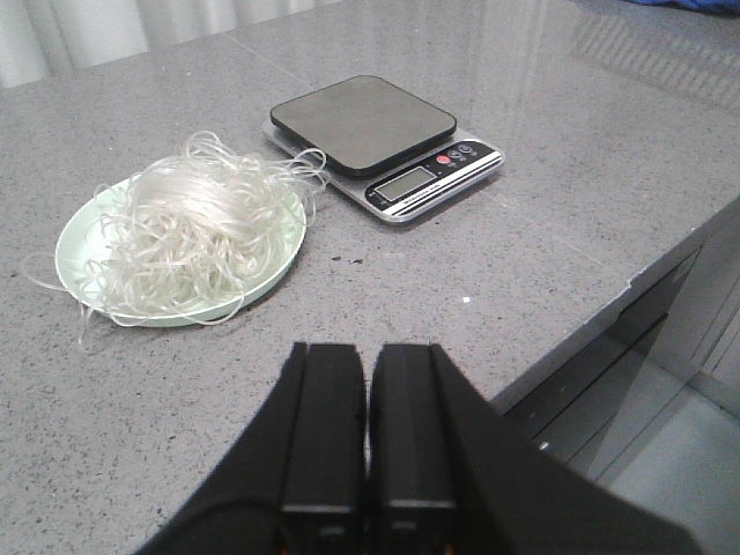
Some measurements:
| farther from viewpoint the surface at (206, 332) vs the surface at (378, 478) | surface at (206, 332) |
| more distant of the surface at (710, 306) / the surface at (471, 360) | surface at (710, 306) |
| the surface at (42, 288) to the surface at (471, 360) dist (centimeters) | 31.2 |
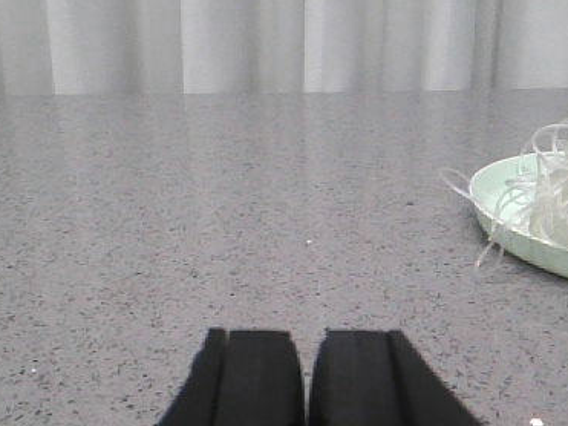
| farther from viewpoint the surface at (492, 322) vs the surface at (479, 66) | surface at (479, 66) |
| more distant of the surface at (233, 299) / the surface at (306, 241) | surface at (306, 241) |
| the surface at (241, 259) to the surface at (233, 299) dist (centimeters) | 4.5 |
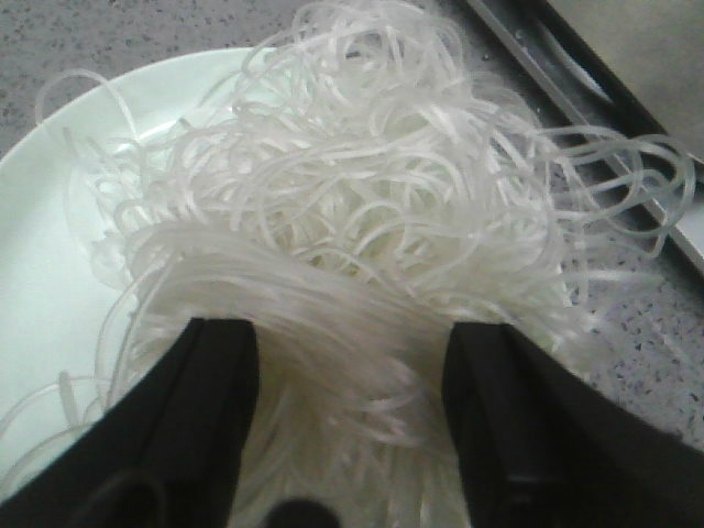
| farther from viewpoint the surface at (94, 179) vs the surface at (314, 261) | surface at (94, 179) |
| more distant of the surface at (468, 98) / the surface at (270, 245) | surface at (468, 98) |
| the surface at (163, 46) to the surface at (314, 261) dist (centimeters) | 12.0 |
